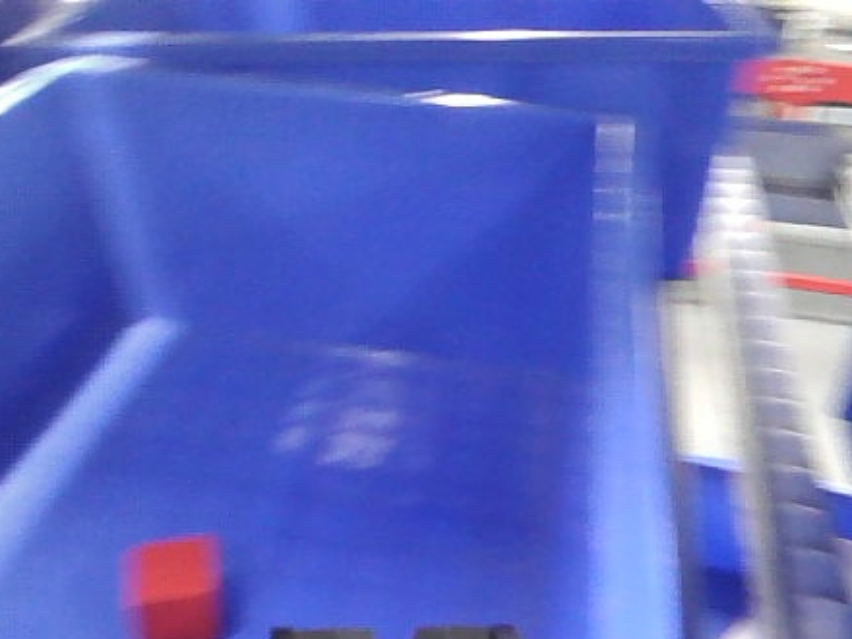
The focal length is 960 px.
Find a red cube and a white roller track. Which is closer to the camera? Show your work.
Red cube: pixel (173, 591), depth ≈ 41.1 cm
White roller track: pixel (775, 446), depth ≈ 59.3 cm
Depths: 41.1 < 59.3
Answer: red cube
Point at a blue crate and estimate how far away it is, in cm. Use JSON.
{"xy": [2, 388], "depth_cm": 53.3}
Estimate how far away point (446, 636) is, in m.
0.112
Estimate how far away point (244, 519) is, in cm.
50.4
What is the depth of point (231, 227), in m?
0.610
